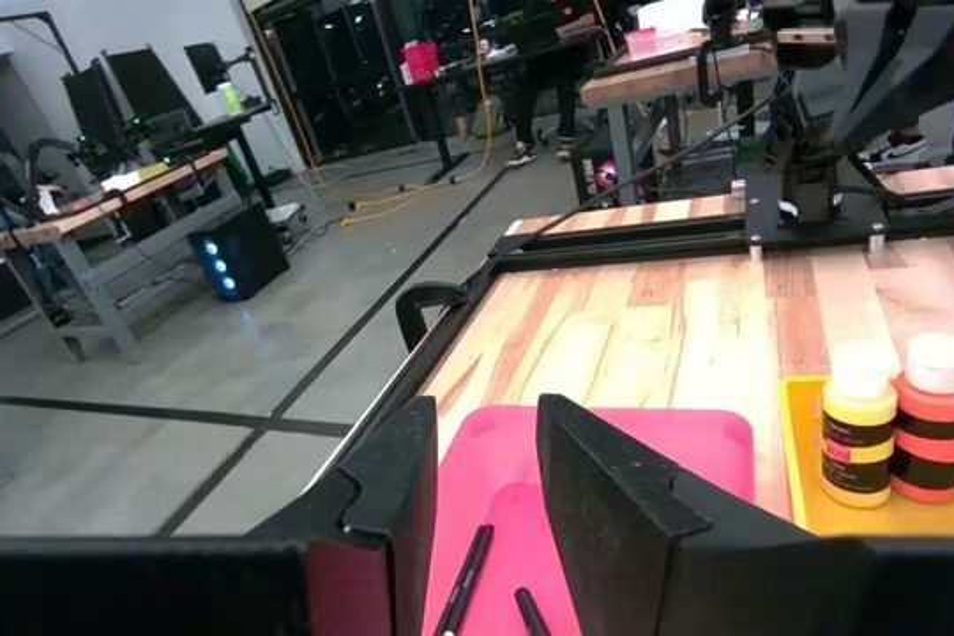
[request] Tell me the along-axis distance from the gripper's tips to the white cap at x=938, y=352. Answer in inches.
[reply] Along where the gripper points, the separation between its tips and the white cap at x=938, y=352 is 6.7in.
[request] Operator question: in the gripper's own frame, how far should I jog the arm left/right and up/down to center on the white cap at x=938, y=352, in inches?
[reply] Aligning the claw with the white cap at x=938, y=352 in the end effector's frame takes 9.6in right and 2.2in down.
